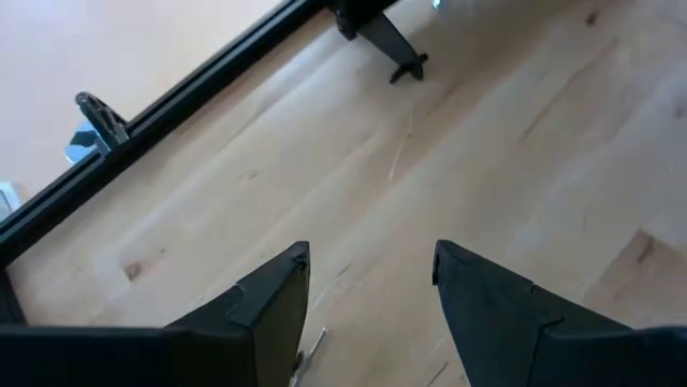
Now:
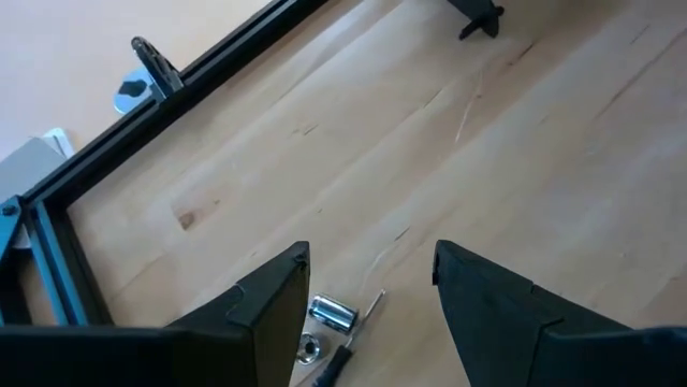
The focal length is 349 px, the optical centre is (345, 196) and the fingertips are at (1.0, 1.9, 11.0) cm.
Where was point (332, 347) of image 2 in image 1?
out of view
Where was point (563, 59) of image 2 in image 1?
[481, 99]
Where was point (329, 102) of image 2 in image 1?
[273, 146]
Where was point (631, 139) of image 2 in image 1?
[543, 169]
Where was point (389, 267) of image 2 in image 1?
[331, 304]
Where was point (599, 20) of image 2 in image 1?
[510, 64]
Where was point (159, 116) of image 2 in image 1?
[104, 169]
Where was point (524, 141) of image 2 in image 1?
[451, 174]
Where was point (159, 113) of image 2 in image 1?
[104, 165]
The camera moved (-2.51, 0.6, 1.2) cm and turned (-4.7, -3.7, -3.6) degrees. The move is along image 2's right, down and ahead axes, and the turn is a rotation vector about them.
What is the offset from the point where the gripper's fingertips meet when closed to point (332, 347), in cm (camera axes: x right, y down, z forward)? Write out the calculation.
In image 1: out of view, so can't triangulate
Estimated depth ≈ 20.7 cm
Right of the camera = (x - centre x) · depth / focal length = (332 - 345) · 20.7 / 349 = -0.8 cm
Down from the camera = (y - centre y) · depth / focal length = (347 - 196) · 20.7 / 349 = 9.0 cm
Offset = (right, down, depth) - fingertips = (-0.8, 9.0, 20.7) - (1.0, 1.9, 11.0) = (-1.8, 7.1, 9.7) cm
Is that point where the fingertips would close? no
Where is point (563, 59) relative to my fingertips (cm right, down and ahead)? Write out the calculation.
In image 1: (481, 99)
Lens distortion: small
With the camera's turn undone = (481, 99) rotated by (4.7, 3.7, 3.6) degrees = (519, 74)
Parallax in x = 519 - 563 = -44 px
Pixels from centre = 519 - 345 = 174 px
Depth = (focal length · move right - pixels from centre · move ahead) / parallax = (349 · (-2.51) - 174 · 1.2) / (-44) = (-875.99 - 208.8) / (-44) = -1084.79 / (-44) = 24.7 cm
Right of the camera ≈ 15.6 cm
Down from the camera ≈ -9.8 cm
Offset = (right, down, depth) - fingertips = (15.6, -9.8, 24.7) - (1.0, 1.9, 11.0) = (14.6, -11.7, 13.7) cm
Is that point where the fingertips would close? no
